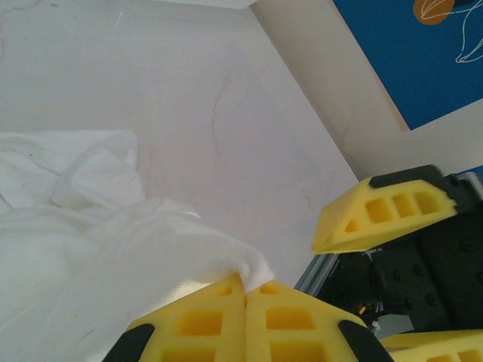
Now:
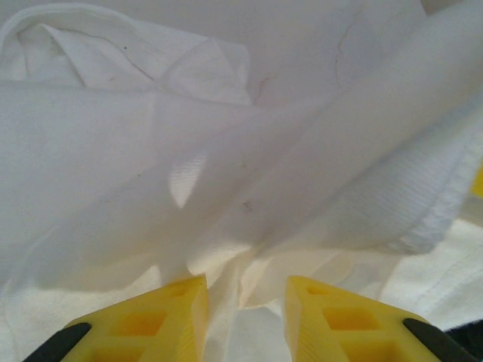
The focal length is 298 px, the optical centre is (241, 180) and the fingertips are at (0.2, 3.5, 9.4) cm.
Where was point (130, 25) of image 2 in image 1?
[33, 138]
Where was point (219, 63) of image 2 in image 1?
[110, 160]
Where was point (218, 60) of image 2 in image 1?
[109, 158]
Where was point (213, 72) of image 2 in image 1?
[105, 169]
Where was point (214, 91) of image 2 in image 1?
[108, 182]
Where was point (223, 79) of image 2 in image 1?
[115, 170]
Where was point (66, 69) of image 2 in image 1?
out of view
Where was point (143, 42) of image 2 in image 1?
[46, 149]
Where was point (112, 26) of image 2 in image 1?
[16, 142]
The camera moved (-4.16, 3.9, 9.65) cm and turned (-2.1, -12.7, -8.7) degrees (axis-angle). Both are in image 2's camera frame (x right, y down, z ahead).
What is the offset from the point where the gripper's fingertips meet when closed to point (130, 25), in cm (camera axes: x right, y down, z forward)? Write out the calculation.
In image 1: (33, 138)
Lens distortion: small
Corrected for the turn = (33, 138) rotated by (2.1, 12.7, 8.7) degrees = (126, 109)
Disparity in y = 109 − 25 = 84 px
Pixels from centre = 109 − 180 = -71 px
Depth = (focal length × move down − pixels from centre × move ahead) ÷ disparity = (298 × 3.9 − (-71) × 9.65) ÷ 84 = (1162.2 − (-685.15)) ÷ 84 = 1847.35 ÷ 84 = 22.0 cm
Right of the camera ≈ -8.3 cm
Down from the camera ≈ -11.7 cm
From the fingertips = (right, down, depth) − fingertips = (-8.3, -11.7, 22.0) − (0.2, 3.5, 9.4) = (-8.5, -15.2, 12.6) cm
Is that point where the fingertips would close? no
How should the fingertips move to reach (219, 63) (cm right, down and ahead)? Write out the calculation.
In image 1: (110, 160)
Lens distortion: small
Corrected for the turn = (110, 160) rotated by (2.1, 12.7, 8.7) degrees = (187, 137)
Disparity in y = 137 − 63 = 74 px
Pixels from centre = 137 − 180 = -43 px
Depth = (focal length × move down − pixels from centre × move ahead) ÷ disparity = (298 × 3.9 − (-43) × 9.65) ÷ 74 = (1162.2 − (-414.95)) ÷ 74 = 1577.15 ÷ 74 = 21.3 cm
Right of the camera = (x − centre x) × depth ÷ focal length = (219 − 241) × 21.3 ÷ 298 = -1.6 cm
Down from the camera = (y − centre y) × depth ÷ focal length = (63 − 180) × 21.3 ÷ 298 = -8.4 cm
From the fingertips = (right, down, depth) − fingertips = (-1.6, -8.4, 21.3) − (0.2, 3.5, 9.4) = (-1.8, -11.9, 11.9) cm
Is that point where the fingertips would close? no
